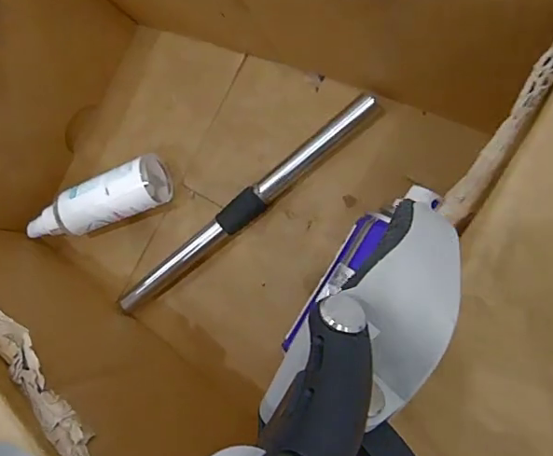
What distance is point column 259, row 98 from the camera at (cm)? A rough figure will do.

I'd estimate 34 centimeters.

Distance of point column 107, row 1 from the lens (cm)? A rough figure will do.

The camera is 34 centimeters from point column 107, row 1.

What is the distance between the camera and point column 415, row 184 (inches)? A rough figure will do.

It's about 12 inches away.

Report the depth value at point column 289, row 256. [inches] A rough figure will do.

12 inches, roughly.

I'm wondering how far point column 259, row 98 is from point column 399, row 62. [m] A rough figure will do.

Approximately 0.12 meters.

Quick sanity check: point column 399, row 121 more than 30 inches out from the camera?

No.

